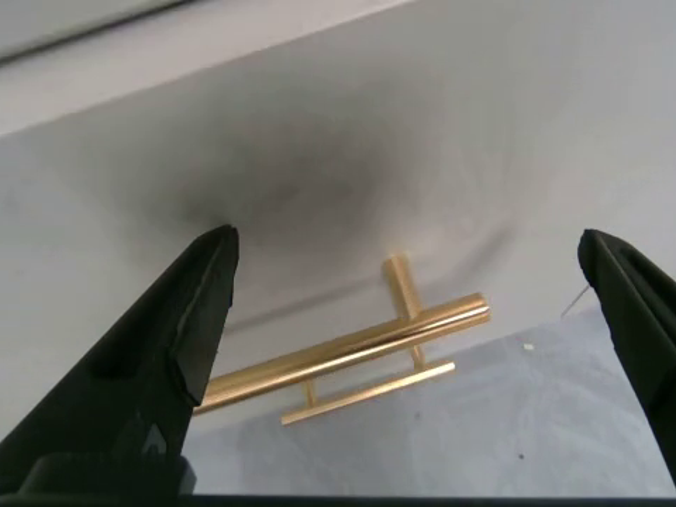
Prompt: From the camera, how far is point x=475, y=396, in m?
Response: 0.578 metres

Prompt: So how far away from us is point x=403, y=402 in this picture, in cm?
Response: 59.3 centimetres

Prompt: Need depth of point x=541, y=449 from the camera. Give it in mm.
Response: 540 millimetres

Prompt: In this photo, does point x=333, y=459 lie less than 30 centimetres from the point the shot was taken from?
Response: no

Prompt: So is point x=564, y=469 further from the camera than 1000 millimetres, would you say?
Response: no

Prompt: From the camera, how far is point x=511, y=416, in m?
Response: 0.560 metres

